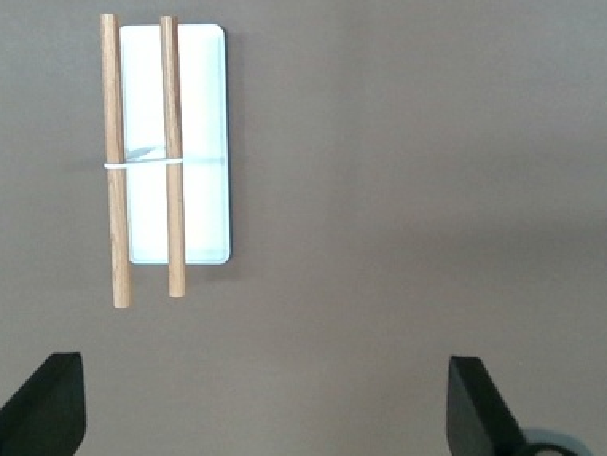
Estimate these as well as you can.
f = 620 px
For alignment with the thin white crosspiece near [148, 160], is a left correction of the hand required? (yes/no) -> yes
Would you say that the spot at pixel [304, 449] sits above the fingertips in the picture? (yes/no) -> no
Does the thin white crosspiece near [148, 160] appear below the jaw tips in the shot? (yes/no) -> no
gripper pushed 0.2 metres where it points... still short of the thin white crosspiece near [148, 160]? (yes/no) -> yes
